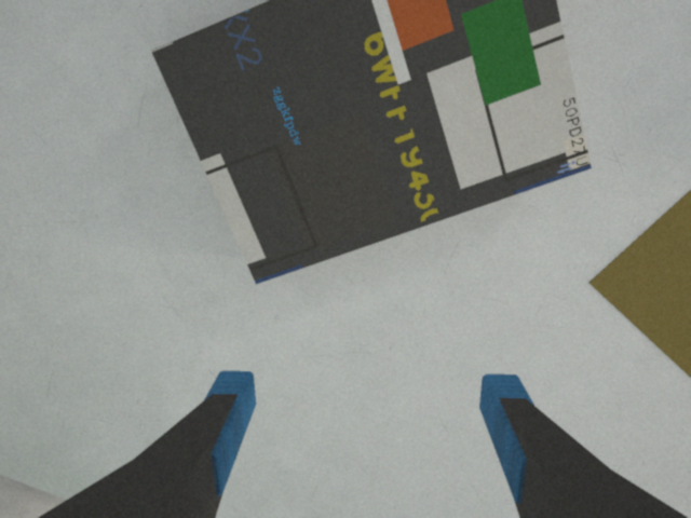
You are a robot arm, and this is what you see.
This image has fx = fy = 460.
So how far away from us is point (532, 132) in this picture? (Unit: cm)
about 22.0 cm

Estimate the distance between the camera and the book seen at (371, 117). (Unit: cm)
about 22.0 cm

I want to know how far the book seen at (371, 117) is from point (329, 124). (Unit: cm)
about 2.1 cm

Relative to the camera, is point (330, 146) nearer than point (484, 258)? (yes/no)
yes

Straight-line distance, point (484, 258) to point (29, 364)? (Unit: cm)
about 30.2 cm

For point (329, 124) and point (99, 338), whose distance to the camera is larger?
point (99, 338)

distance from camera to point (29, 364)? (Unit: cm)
about 30.3 cm

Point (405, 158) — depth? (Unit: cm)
about 22.5 cm

